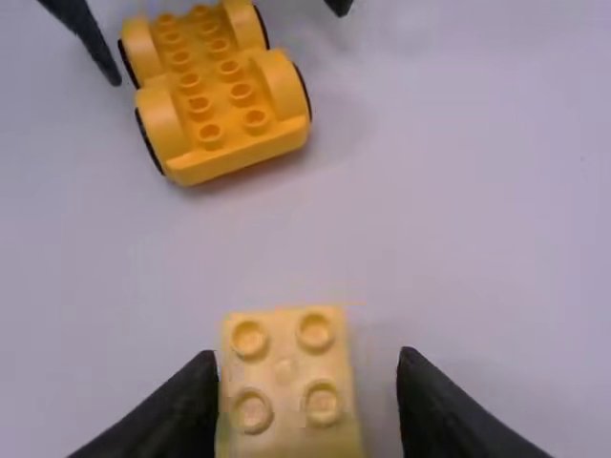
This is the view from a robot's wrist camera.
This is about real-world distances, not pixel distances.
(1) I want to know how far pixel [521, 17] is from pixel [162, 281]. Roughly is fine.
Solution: 8 inches
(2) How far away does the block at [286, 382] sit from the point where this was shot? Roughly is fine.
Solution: 3 inches
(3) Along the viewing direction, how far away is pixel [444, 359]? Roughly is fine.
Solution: 4 inches
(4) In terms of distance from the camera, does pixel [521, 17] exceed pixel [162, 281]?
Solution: Yes
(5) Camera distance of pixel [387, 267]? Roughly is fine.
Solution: 5 inches
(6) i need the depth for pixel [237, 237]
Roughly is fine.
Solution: 5 inches
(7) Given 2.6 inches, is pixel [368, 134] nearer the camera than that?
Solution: No
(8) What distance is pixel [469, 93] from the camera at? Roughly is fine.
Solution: 6 inches
